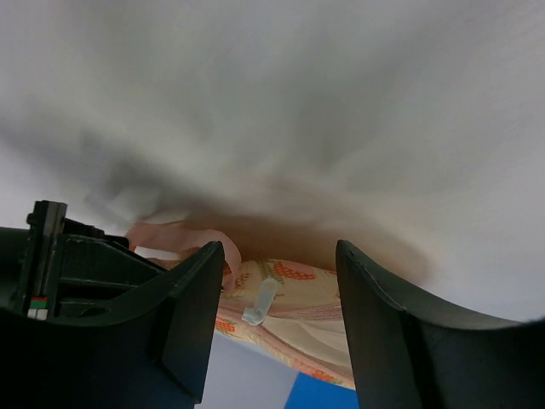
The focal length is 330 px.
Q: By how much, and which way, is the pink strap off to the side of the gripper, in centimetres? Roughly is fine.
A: 9 left
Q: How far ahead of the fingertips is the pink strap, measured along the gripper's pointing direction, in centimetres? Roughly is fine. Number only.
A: 7
